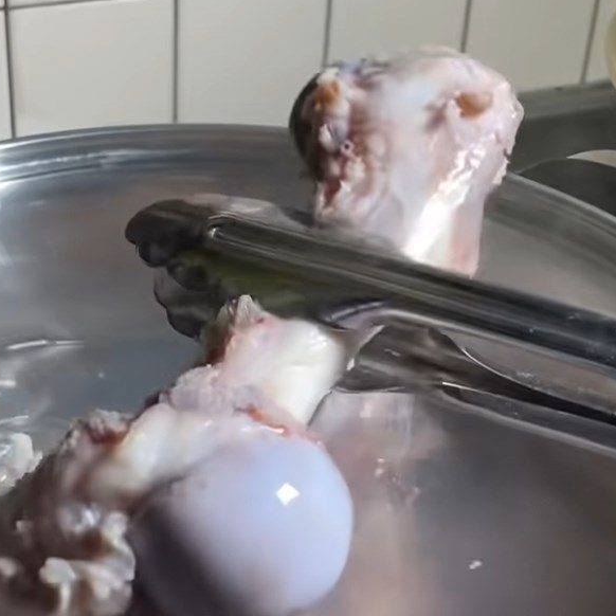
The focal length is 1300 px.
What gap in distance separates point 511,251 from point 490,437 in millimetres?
95

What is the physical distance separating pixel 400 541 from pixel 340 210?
13cm

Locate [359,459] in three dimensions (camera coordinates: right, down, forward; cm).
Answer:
(2, 6, 51)

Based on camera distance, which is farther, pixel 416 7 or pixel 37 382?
pixel 416 7

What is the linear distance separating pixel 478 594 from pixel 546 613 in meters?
0.03

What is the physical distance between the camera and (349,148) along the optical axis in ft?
1.62

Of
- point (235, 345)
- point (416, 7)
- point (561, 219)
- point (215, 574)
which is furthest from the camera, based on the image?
point (416, 7)

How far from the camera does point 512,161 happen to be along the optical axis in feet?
2.88

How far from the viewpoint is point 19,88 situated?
2.39ft

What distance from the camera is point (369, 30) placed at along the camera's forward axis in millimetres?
815

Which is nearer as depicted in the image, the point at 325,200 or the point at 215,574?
the point at 215,574

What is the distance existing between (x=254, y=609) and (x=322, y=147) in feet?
0.67

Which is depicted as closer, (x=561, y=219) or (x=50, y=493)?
(x=50, y=493)

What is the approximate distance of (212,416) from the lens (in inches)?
14.5

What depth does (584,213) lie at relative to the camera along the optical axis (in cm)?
59

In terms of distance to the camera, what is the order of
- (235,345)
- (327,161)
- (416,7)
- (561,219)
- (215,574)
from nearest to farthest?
1. (215,574)
2. (235,345)
3. (327,161)
4. (561,219)
5. (416,7)

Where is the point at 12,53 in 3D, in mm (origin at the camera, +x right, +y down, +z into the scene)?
(-162, -140, 716)

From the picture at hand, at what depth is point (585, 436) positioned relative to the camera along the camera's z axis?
0.49 metres

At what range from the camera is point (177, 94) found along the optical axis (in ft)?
2.55

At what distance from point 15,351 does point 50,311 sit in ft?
0.09

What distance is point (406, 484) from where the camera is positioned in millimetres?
515

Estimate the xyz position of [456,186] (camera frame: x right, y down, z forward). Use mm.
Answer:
(58, -47, 507)

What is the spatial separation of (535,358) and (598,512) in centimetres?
9
